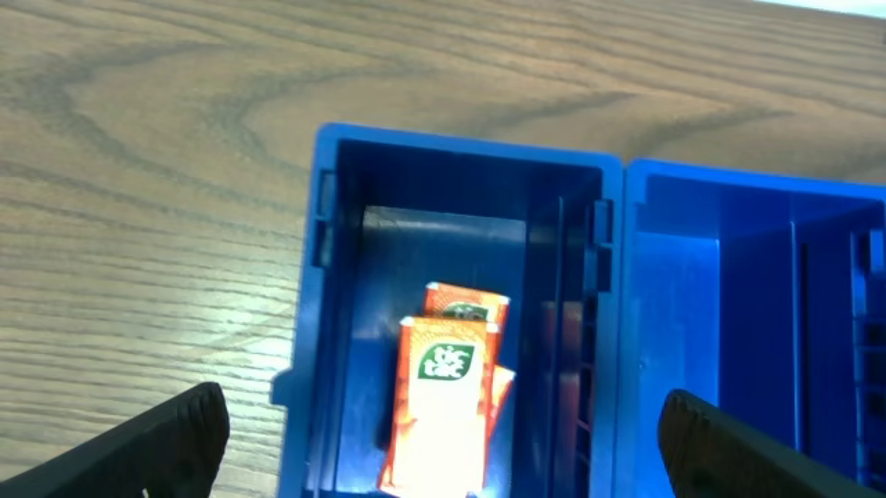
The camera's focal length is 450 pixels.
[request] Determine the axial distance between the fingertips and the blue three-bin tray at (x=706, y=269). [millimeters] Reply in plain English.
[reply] Around 138 mm to go.
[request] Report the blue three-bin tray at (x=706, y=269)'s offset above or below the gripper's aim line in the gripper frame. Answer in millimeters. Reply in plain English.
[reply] You'd move 36 mm down.
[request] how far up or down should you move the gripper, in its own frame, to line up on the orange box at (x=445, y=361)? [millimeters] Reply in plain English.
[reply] Move the gripper 37 mm down.
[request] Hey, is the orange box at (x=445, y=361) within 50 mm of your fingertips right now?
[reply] no
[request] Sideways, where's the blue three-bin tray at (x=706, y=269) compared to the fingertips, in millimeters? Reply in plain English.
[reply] My estimate is 131 mm right.
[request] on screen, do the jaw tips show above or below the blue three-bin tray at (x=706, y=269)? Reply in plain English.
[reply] The jaw tips appear below the blue three-bin tray at (x=706, y=269) in the 2D image.
